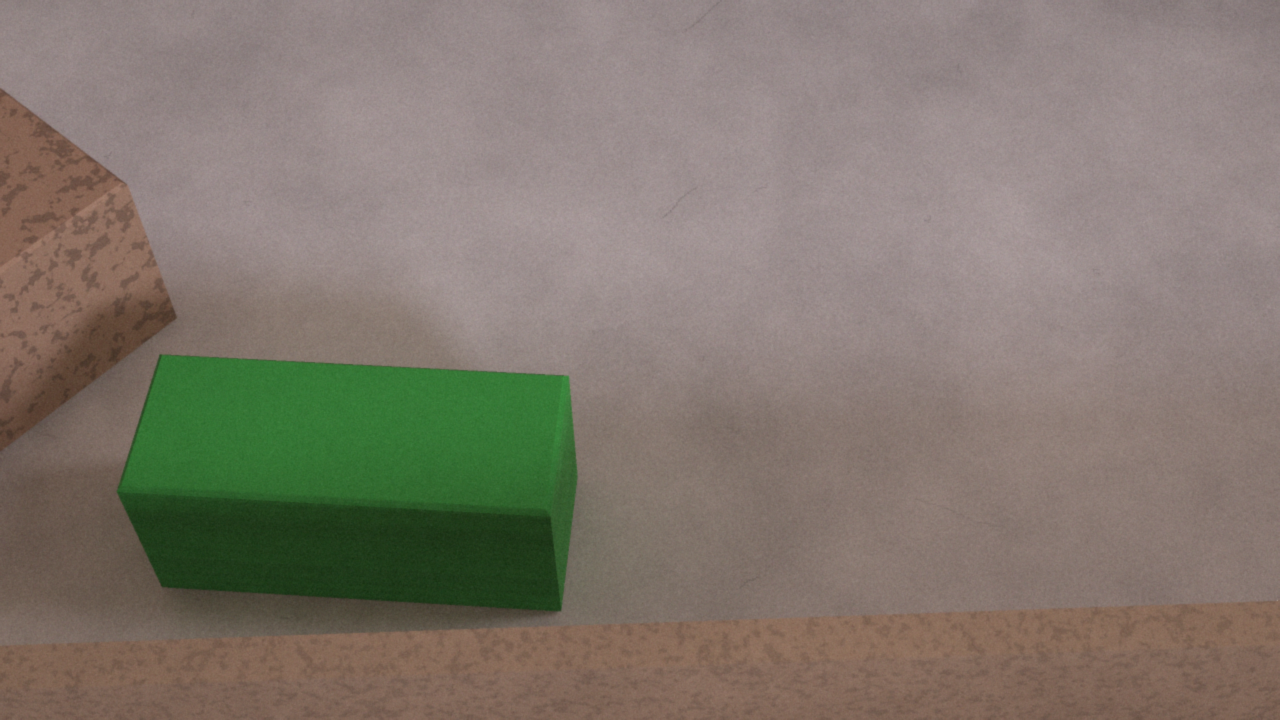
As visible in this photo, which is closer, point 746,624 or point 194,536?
point 746,624

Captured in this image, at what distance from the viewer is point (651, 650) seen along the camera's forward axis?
0.872 ft

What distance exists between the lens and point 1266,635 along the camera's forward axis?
265 mm

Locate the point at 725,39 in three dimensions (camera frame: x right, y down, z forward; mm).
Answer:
(23, -85, 459)

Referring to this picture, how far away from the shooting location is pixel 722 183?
16.83 inches

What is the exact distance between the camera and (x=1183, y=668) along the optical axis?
27.0 centimetres

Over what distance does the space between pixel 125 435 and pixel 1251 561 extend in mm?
244

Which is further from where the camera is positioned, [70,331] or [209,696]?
[70,331]

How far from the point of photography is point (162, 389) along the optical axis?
1.128ft

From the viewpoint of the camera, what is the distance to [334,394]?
34.2 cm

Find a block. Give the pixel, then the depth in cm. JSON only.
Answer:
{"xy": [355, 481], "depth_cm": 33.0}

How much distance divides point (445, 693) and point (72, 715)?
0.194 feet

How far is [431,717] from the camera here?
0.276 metres

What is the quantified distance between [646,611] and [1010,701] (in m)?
0.097

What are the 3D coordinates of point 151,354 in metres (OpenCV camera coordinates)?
(-0.113, -0.001, 0.398)

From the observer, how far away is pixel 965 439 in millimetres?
379

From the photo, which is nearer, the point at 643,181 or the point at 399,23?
the point at 643,181

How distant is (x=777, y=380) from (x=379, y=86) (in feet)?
0.455
